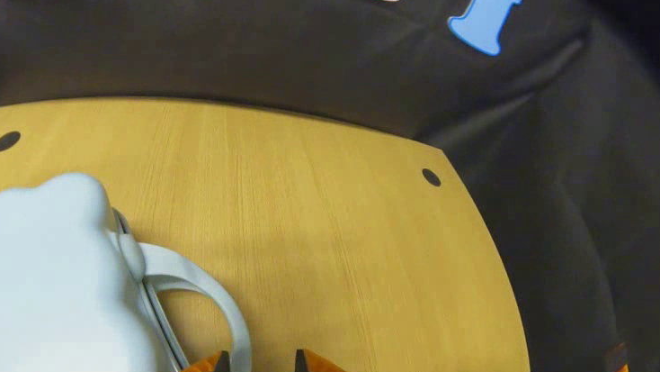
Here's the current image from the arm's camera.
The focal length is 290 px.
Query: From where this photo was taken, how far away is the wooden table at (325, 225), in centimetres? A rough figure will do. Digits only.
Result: 40
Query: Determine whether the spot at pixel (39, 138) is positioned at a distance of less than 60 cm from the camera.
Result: yes
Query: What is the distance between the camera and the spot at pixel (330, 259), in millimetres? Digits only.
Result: 359
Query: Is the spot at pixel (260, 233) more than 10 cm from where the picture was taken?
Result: yes
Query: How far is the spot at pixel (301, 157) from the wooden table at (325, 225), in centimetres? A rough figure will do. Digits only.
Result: 15
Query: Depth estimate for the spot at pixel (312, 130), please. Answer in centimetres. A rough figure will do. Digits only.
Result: 56
